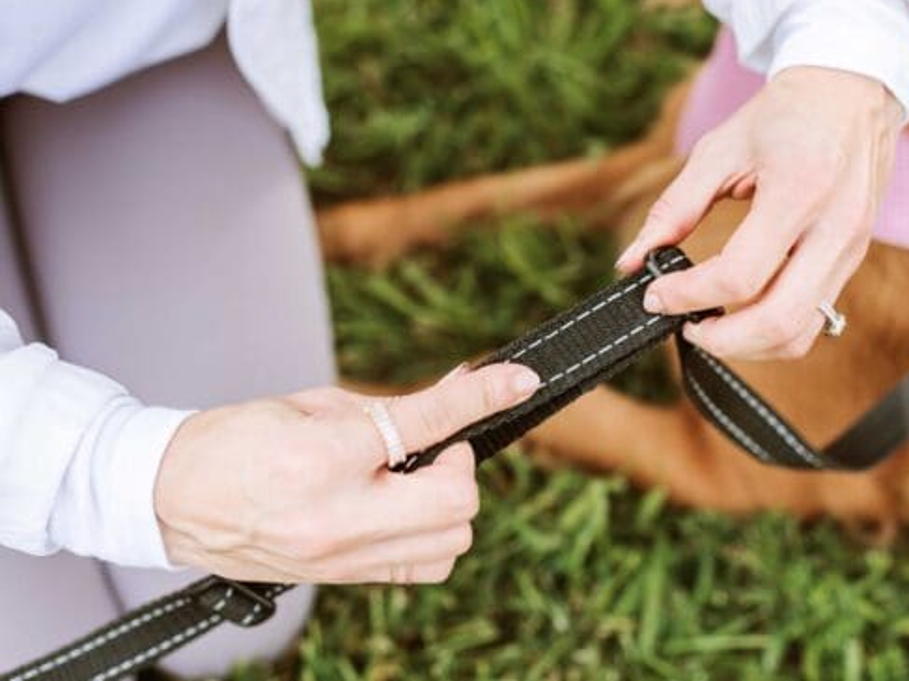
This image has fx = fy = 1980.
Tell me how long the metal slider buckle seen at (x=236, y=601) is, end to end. Approx. 3.8 centimetres
